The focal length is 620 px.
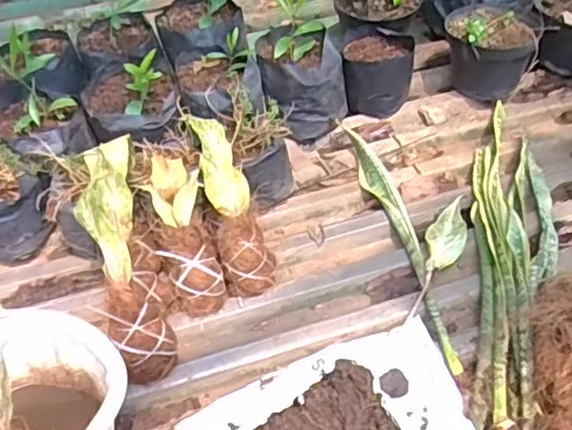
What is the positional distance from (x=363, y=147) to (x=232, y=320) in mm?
381

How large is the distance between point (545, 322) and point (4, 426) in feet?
1.884

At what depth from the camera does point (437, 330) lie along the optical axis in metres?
0.835

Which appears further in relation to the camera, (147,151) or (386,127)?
(386,127)

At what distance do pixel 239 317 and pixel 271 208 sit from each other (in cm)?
20.4

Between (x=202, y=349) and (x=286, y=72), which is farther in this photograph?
(x=286, y=72)

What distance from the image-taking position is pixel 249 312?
88.8 cm

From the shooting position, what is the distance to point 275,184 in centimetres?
98.8

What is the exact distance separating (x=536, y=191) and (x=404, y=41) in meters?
0.356

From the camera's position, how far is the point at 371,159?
3.421ft

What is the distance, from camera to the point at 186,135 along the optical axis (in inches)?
39.03

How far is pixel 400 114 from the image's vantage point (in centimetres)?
115.3

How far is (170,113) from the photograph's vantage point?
1.019 m

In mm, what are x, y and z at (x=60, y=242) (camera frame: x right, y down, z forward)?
(-366, 44, 1016)

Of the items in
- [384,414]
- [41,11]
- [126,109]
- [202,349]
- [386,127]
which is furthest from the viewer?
[41,11]

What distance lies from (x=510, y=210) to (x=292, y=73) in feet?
1.364

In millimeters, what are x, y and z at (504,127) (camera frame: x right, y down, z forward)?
(393, -157, 1106)

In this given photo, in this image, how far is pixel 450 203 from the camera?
1003mm

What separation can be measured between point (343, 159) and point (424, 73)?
0.279m

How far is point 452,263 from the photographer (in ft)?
3.011

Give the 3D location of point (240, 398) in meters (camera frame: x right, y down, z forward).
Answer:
(-0.056, 0.223, 0.752)

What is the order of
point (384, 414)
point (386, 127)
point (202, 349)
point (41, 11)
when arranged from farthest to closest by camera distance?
point (41, 11), point (386, 127), point (202, 349), point (384, 414)
